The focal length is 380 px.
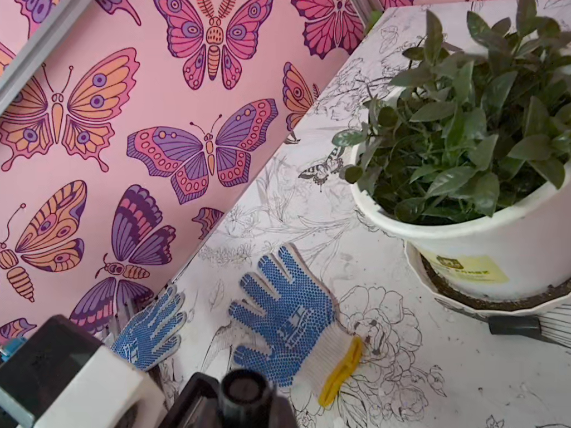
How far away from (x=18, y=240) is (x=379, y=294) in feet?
1.92

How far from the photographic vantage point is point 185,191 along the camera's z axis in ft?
2.35

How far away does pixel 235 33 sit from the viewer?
659mm

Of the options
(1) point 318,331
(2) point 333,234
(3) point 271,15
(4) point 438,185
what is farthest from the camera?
(3) point 271,15

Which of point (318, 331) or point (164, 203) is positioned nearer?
point (318, 331)

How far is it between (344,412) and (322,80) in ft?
1.96

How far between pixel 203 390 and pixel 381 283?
0.28m

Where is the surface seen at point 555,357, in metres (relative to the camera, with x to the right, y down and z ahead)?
(0.202, 0.101, 0.314)

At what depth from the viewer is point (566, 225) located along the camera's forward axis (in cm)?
28.2

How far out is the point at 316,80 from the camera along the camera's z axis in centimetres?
77.6

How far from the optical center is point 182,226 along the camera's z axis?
2.429 ft

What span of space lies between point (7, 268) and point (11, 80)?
11.94 inches

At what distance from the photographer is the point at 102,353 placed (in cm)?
12.0

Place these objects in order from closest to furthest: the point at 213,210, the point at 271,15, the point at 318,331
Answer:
the point at 318,331, the point at 271,15, the point at 213,210

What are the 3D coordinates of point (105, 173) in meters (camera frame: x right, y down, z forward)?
(-0.320, -0.067, 0.628)

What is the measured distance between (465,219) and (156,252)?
605 mm

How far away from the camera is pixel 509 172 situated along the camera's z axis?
23.3cm

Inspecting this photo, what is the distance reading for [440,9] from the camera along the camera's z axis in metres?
0.61

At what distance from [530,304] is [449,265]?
0.246 ft

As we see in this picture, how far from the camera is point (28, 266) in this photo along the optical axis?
0.62 metres

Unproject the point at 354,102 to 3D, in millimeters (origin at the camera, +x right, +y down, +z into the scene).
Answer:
(108, -172, 629)

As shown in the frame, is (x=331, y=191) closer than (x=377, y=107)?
No

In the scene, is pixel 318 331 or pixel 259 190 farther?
pixel 259 190
